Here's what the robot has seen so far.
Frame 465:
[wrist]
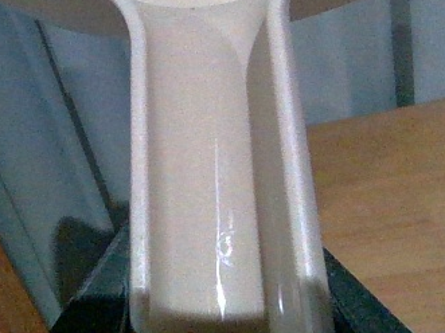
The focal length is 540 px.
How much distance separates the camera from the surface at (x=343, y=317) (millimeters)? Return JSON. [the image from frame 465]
{"answer_mm": 78}
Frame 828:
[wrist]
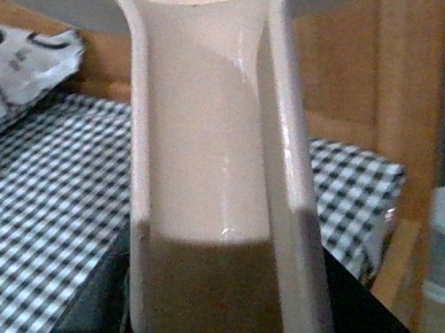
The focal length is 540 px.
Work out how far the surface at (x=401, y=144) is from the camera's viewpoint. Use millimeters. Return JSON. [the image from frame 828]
{"answer_mm": 644}
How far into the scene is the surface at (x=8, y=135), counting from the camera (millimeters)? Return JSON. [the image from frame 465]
{"answer_mm": 801}
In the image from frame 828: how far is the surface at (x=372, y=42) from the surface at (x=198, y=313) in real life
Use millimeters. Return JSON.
{"answer_mm": 561}
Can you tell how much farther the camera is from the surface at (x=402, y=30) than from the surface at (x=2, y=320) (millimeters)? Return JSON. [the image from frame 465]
{"answer_mm": 368}
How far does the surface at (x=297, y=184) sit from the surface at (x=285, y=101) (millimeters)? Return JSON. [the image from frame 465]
{"answer_mm": 14}
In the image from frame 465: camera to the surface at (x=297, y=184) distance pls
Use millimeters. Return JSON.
{"answer_mm": 82}
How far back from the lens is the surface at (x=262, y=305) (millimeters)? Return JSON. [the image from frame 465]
{"answer_mm": 87}
